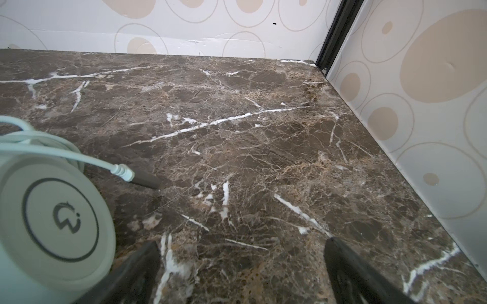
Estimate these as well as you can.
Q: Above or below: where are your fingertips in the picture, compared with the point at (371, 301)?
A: above
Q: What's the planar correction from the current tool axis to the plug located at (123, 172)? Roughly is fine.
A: left: 4 inches and up: 1 inch
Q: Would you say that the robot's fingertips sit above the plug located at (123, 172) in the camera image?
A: no
